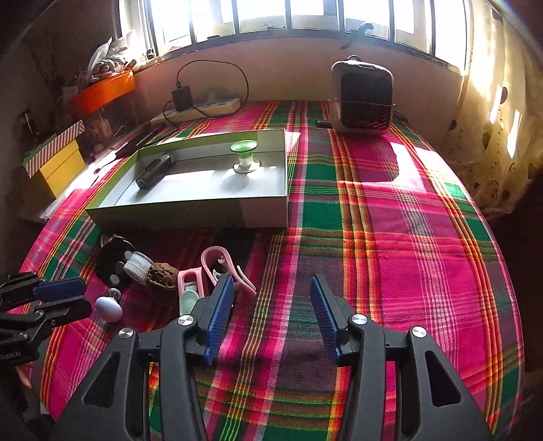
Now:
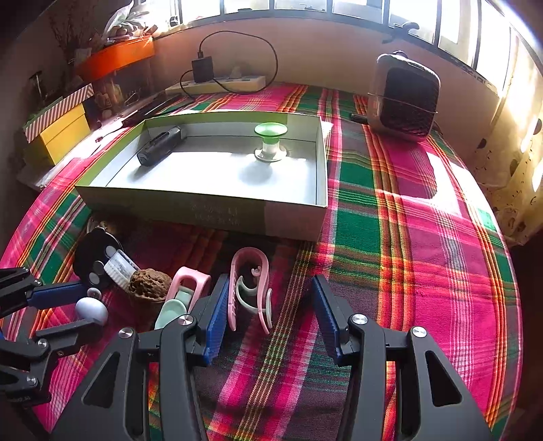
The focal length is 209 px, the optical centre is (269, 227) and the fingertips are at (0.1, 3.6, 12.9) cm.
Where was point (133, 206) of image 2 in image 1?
[138, 219]
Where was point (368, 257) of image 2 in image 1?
[332, 234]
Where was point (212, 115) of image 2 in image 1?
[195, 140]
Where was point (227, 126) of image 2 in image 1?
[208, 148]
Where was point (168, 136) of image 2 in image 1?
[160, 162]
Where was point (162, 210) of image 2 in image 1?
[163, 219]
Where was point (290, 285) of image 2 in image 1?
[268, 261]
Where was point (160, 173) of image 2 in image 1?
[157, 192]
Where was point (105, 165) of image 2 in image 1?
[109, 190]
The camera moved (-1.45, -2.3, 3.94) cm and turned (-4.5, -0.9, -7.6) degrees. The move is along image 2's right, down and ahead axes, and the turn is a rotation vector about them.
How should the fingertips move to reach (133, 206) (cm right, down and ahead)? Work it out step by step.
In image 1: (138, 219)
Lens distortion: too large to triangulate
Depth by eye ≈ 15.3 cm
Right of the camera ≈ -11.8 cm
Down from the camera ≈ -1.8 cm
From the fingertips = (right, down, depth) - fingertips = (-11.8, -1.8, 15.3) - (0.1, 3.6, 12.9) = (-11.9, -5.4, 2.4) cm
If I closed now, would that point be between the fingertips? no
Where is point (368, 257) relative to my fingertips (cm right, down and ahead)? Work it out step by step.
In image 1: (332, 234)
Lens distortion: too large to triangulate
Depth by eye ≈ 13.9 cm
Right of the camera ≈ 7.2 cm
Down from the camera ≈ 2.2 cm
From the fingertips = (right, down, depth) - fingertips = (7.2, 2.2, 13.9) - (0.1, 3.6, 12.9) = (7.1, -1.4, 1.0) cm
If I closed now, would that point be between the fingertips? no
